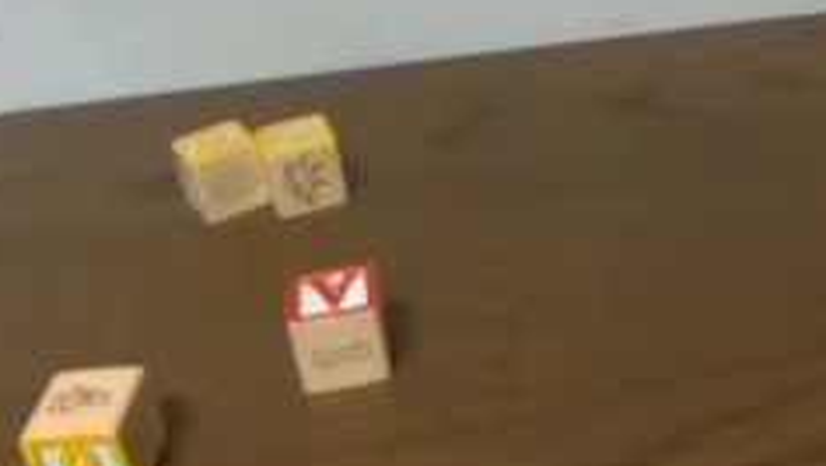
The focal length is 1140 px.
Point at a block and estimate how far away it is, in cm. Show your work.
Location: (89, 439)
Endpoints: (22, 439), (162, 439)
Size in the image = 162 - 22 = 140 px
True size: about 4.1 cm
Distance = focal length * true size / size in the image = 1140 * 4.1 / 140 = 33.4 cm
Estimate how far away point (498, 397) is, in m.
0.378
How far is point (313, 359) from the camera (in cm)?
38.0
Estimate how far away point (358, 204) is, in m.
0.493
